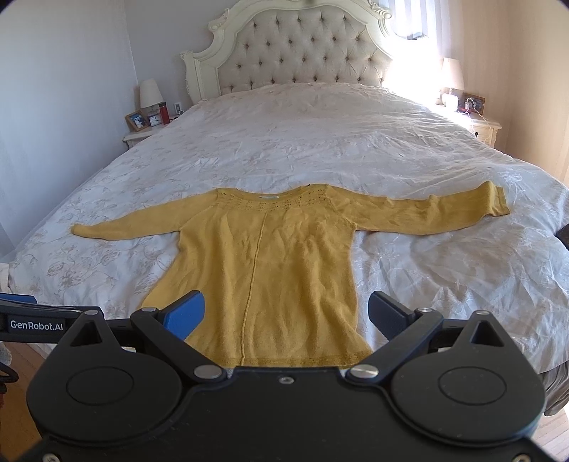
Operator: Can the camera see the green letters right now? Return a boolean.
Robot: False
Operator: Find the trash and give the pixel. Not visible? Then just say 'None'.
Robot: None
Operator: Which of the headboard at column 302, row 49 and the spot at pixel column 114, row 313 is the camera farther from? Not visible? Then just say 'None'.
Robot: The headboard at column 302, row 49 is further.
